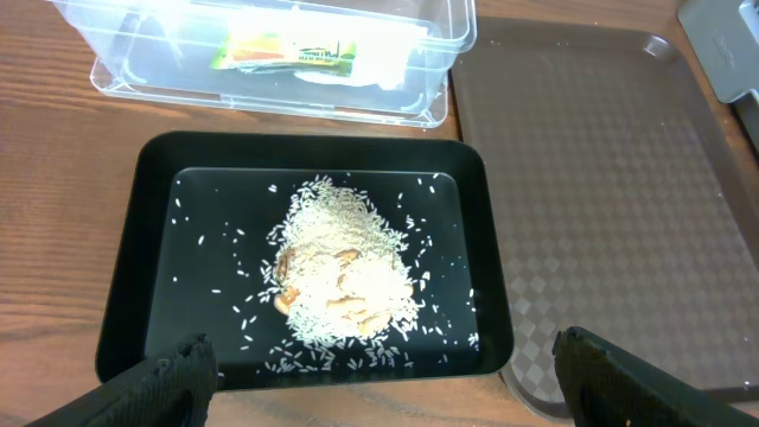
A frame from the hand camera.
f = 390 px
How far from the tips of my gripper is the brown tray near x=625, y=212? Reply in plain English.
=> From the fingertips, the distance to the brown tray near x=625, y=212 comes to 36.7 cm.
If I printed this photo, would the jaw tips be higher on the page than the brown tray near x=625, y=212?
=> No.
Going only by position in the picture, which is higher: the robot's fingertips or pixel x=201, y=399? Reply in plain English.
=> The robot's fingertips are higher in the picture.
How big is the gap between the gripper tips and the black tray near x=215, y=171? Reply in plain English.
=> The gap from the gripper tips to the black tray near x=215, y=171 is around 28.1 cm.
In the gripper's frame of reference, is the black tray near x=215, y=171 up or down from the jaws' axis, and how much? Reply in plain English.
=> In gripper coordinates, the vertical correction needed to align with the black tray near x=215, y=171 is 3.9 cm down.
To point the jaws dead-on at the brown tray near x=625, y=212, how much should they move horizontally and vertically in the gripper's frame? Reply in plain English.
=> The sideways and vertical offset from the gripper's axis to the brown tray near x=625, y=212 is 23.7 cm right and 9.1 cm down.
